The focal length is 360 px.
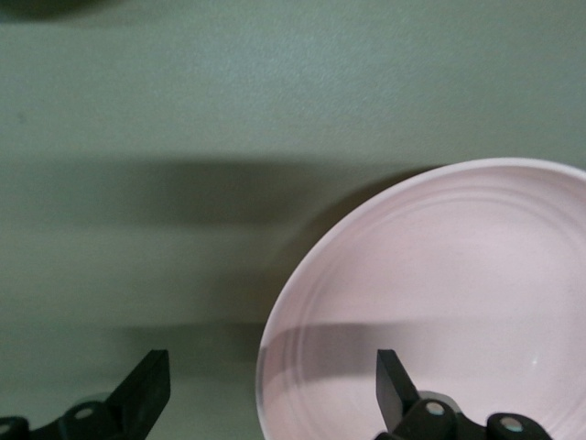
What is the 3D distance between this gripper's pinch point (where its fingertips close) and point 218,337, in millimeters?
29

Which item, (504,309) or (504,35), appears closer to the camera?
(504,35)

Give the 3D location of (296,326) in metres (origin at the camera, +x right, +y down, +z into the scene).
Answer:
(0.000, 0.048, 0.166)

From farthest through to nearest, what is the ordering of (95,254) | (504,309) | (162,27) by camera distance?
(504,309), (95,254), (162,27)

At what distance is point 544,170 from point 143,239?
171 millimetres

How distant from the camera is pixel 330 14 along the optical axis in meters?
0.14

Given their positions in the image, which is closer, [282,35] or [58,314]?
[282,35]

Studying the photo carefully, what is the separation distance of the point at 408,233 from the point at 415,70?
0.07 metres

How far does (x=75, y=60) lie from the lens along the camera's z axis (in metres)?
0.14

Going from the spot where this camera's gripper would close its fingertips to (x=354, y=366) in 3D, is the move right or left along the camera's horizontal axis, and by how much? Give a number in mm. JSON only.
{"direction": "right", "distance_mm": 41}

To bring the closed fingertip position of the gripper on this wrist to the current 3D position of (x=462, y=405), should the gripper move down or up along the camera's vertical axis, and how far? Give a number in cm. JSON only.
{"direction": "down", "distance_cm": 3.6}

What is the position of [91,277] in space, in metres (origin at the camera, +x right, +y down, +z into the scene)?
(-0.093, 0.024, 0.159)

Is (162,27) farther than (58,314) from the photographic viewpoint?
No

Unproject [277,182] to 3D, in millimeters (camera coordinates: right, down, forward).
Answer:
(-8, -18, 155)

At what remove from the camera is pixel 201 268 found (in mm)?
162

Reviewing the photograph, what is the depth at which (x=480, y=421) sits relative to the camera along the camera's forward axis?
0.638ft

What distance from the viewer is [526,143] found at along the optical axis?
0.16 m

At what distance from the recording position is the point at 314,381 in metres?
0.18

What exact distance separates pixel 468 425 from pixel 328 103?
12.4cm

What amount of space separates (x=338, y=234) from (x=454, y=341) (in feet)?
0.31

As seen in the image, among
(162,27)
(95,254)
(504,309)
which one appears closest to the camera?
(162,27)

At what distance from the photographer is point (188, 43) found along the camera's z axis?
0.454 ft

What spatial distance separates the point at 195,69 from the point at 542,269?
0.19 metres

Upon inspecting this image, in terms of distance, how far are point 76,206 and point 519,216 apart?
0.20m

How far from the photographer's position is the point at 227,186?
0.15m

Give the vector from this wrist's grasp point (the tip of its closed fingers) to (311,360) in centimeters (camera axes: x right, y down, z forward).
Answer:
(1.8, 0.7, 1.4)

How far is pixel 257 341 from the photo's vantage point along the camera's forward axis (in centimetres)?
17.5
